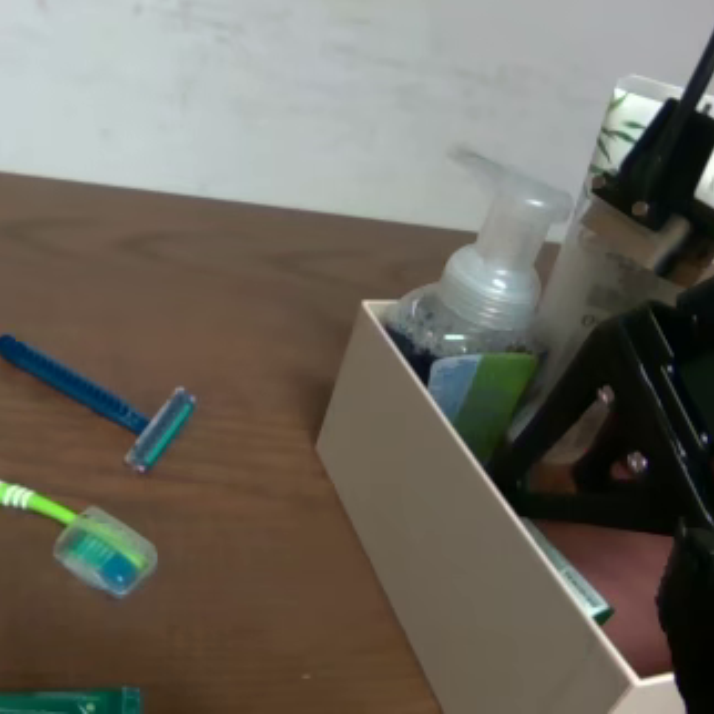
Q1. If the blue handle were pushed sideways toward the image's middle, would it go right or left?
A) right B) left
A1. A)

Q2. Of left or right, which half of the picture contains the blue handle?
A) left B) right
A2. A)

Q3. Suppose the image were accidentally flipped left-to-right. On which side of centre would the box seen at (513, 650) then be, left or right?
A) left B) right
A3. A)

